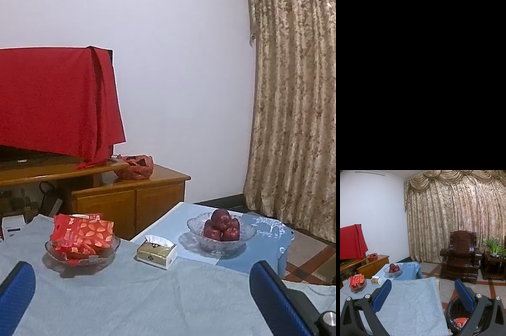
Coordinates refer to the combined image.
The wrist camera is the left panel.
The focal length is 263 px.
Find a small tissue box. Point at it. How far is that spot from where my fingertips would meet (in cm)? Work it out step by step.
Where the fingertips would meet: at (143, 261), depth ≈ 13.1 cm
Small tissue box: at (156, 251), depth ≈ 86.8 cm
Forward = object depth − fingertip depth = 86.8 − 13.1 = 73.7 cm
Right of the fingertips ≈ 4.2 cm
Down from the fingertips ≈ 16.2 cm
Straight-line distance = √(forward² + right² + down²) = √(73.7² + 4.2² + 16.2²) = 75.6 cm
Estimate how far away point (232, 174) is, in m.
2.739
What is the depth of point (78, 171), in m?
1.373
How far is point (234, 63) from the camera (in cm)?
237.4
